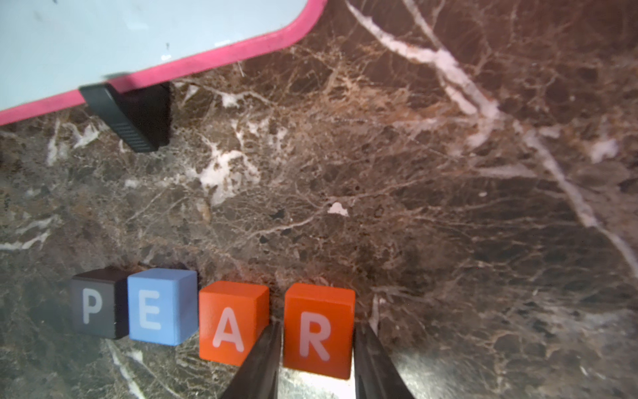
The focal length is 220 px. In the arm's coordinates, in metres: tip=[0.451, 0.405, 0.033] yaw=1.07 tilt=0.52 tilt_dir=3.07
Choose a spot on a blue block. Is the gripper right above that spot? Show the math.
Blue block: at (162, 290)
Going straight down, the gripper lands at: (316, 332)
Error right in the image ~ -0.076 m
Error up in the image ~ 0.012 m
Image right, in the arm's axes = (cos(yaw), sin(yaw)) = (cos(1.07), sin(1.07)) = (0.480, 0.877)
Image up, in the arm's axes = (-sin(yaw), cos(yaw)) = (-0.877, 0.480)
Move = error right * image right + error up * image up = -0.076 * (0.480, 0.877) + 0.012 * (-0.877, 0.480) = (-0.047, -0.061) m
New position = tip + move = (0.451, 0.405) + (-0.047, -0.061) = (0.404, 0.344) m
Distance to move = sqrt((-0.047)**2 + (-0.061)**2) = 0.077 m
Lined up (within 0.02 m)? 0.077 >= 0.02, so no
